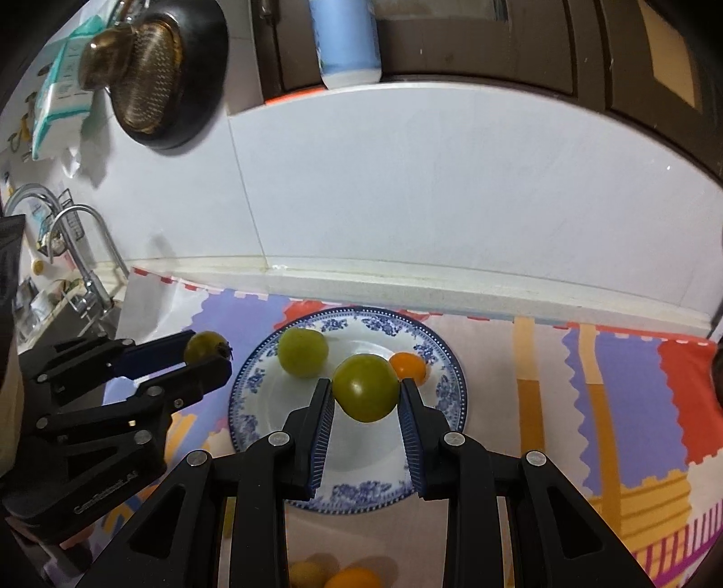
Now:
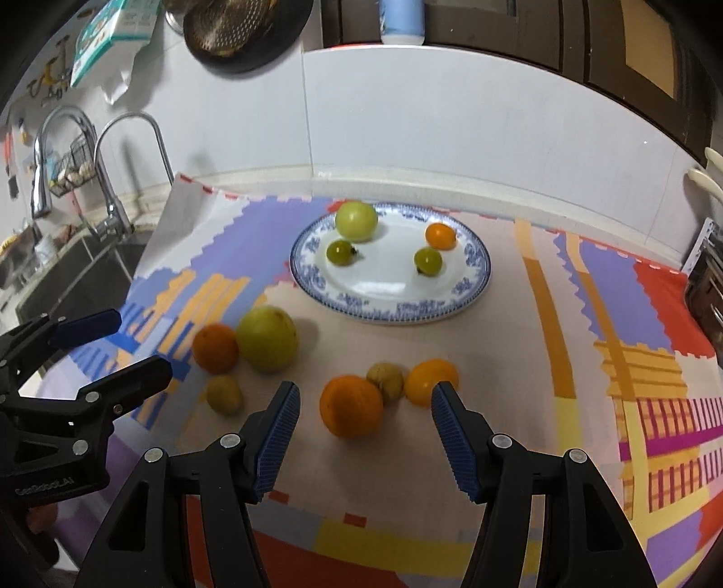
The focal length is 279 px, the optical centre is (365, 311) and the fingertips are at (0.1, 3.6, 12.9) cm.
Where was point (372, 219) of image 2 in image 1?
[320, 351]
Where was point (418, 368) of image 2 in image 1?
[342, 573]
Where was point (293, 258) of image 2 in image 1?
[232, 401]
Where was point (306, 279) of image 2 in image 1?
[241, 438]
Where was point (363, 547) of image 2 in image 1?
out of view
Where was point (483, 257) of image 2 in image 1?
[459, 400]
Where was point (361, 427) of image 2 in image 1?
out of view
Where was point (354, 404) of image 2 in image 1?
out of view
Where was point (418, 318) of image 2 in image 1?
[353, 511]
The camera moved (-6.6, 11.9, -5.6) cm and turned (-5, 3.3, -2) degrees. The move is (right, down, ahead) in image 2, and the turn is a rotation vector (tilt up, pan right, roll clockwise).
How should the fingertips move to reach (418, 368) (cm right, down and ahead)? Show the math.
Match in image 1: (342, 573)
Lens distortion: too large to triangulate
Estimated depth ≈ 18.1 cm
Right of the camera = (x - centre x) · depth / focal length = (418 - 365) · 18.1 / 279 = 3.4 cm
Down from the camera = (y - centre y) · depth / focal length = (368 - 311) · 18.1 / 279 = 3.7 cm
Offset = (right, down, depth) - fingertips = (3.4, 3.7, 18.1) - (0.1, 3.6, 12.9) = (3.3, 0.1, 5.2) cm
Between the fingers? no
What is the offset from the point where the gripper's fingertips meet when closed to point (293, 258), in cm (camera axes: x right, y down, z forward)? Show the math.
Match in image 1: (232, 401)
Lens distortion: too large to triangulate
Estimated depth ≈ 28.9 cm
Right of the camera ≈ -7.8 cm
Down from the camera ≈ -5.7 cm
Offset = (right, down, depth) - fingertips = (-7.8, -5.7, 28.9) - (0.1, 3.6, 12.9) = (-7.9, -9.3, 16.0) cm
Between the fingers? no
